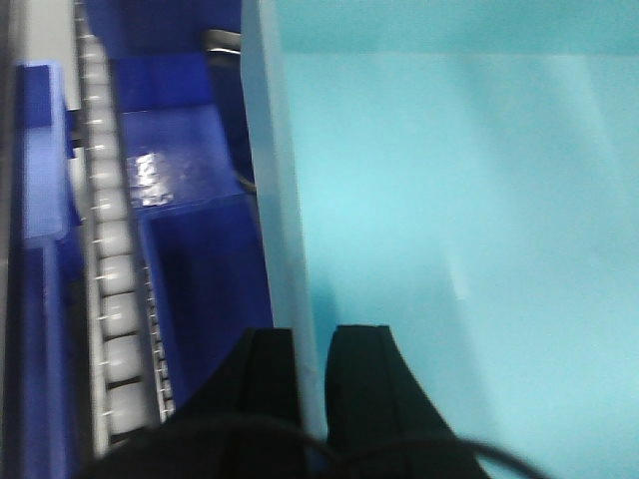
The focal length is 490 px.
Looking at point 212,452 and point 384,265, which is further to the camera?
point 384,265

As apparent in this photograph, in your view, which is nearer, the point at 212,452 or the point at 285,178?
the point at 212,452

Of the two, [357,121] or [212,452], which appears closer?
[212,452]

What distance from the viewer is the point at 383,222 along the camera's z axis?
0.218 meters

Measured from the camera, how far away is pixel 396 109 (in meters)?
0.230

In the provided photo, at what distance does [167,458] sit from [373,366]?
0.141 feet

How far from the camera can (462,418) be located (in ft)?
0.666

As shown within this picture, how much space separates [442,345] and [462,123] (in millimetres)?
103

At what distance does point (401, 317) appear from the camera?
20.9 centimetres

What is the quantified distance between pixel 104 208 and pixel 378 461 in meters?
0.453

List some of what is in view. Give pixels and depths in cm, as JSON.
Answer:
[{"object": "light-blue bin", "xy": [449, 200], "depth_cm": 22.4}]

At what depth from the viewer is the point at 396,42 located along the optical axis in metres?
0.235

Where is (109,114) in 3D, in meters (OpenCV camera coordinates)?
(-0.216, -0.113, 0.543)

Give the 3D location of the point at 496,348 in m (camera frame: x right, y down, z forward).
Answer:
(0.081, 0.056, 0.213)

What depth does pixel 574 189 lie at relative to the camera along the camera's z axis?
239mm

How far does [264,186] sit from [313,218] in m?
0.062

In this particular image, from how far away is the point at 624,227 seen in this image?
0.784ft

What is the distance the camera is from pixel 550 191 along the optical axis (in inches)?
9.26
